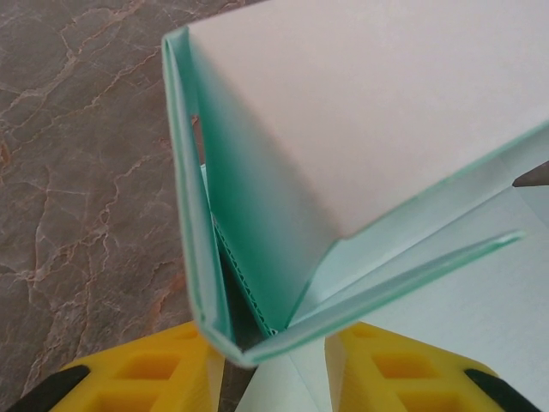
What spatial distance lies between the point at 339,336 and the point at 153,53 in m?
0.157

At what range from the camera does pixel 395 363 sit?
7.1cm

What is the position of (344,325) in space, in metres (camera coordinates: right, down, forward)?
(0.019, 0.030, 0.084)

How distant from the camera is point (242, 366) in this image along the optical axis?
0.124 meters

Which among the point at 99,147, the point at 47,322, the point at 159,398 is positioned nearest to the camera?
the point at 159,398

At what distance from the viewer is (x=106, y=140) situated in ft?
0.482

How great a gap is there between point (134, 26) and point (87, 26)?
2.2cm

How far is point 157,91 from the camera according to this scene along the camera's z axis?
0.159 metres

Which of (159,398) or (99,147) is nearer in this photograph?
(159,398)

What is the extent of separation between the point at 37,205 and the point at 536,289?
0.220 m

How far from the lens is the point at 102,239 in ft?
0.435

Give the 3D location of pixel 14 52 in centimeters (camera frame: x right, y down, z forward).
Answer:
(-11.8, -7.1, 15.4)

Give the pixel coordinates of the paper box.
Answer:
(343,111)

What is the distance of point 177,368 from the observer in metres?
0.064

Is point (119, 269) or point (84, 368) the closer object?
point (84, 368)

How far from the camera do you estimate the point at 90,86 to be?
0.507 feet

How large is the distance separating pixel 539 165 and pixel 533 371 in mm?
105

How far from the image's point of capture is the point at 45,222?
131mm
